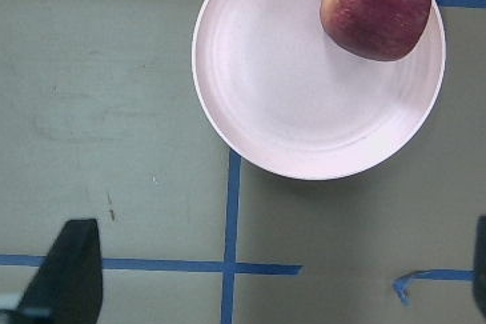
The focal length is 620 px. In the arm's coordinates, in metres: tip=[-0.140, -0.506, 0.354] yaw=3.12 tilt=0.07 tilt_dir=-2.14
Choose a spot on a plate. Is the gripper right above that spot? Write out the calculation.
Plate: at (272, 99)
Where the gripper would land: (249, 69)
Gap right in the picture: about 0.018 m
Gap up in the picture: about -0.026 m
Picture right, in the arm's axes = (cos(yaw), sin(yaw)) = (cos(3.12), sin(3.12)) = (-1.000, 0.022)
Picture up, in the arm's axes = (-sin(yaw), cos(yaw)) = (-0.022, -1.000)
Move = gap right * picture right + gap up * picture up = 0.018 * (-1.000, 0.022) + (-0.026) * (-0.022, -1.000) = (-0.017, 0.026) m
Target = tip + move = (-0.140, -0.506) + (-0.017, 0.026) = (-0.157, -0.480) m
Distance to move = sqrt((-0.017)^2 + 0.026^2) = 0.031 m
Lined up (within 0.02 m)? 0.031 >= 0.02, so no
